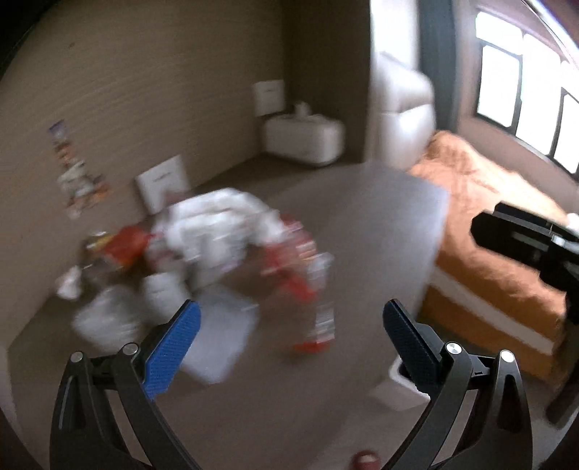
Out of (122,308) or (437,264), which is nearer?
(122,308)

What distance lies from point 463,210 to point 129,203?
46.20 inches

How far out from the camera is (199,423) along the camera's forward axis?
0.136 meters

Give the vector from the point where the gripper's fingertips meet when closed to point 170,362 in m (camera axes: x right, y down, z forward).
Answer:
(-0.049, 0.016, -0.057)

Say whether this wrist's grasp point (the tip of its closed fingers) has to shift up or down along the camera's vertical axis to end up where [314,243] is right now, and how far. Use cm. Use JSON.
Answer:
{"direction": "up", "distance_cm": 3.2}

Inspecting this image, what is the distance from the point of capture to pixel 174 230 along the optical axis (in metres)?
0.217

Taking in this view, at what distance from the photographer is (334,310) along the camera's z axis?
0.729 ft

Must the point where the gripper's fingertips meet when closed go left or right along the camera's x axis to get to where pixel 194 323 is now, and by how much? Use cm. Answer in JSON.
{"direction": "left", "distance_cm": 4.8}

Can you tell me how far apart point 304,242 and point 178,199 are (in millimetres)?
196

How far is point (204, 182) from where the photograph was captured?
441 mm

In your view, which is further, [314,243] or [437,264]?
[437,264]

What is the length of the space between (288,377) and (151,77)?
1.514 feet

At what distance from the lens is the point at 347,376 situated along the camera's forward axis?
0.554 feet

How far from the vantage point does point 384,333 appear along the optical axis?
0.198 metres

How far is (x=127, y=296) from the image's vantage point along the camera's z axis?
0.674 feet

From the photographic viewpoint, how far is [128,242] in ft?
0.815

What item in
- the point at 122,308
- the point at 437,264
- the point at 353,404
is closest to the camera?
the point at 353,404

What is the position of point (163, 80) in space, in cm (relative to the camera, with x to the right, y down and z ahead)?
(-21.5, -27.5, 26.1)

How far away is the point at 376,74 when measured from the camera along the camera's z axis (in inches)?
13.68

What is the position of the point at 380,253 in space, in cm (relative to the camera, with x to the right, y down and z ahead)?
(12.0, 1.6, 27.7)

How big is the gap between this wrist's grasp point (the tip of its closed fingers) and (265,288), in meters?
0.120

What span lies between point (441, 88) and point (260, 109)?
2105mm

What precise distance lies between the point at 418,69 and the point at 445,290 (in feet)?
6.624

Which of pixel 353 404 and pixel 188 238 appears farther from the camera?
pixel 188 238

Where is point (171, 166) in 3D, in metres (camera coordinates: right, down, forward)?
(-0.219, -0.140, 0.356)

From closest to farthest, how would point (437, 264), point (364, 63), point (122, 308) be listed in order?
point (122, 308) → point (364, 63) → point (437, 264)

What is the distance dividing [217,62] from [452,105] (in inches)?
89.68
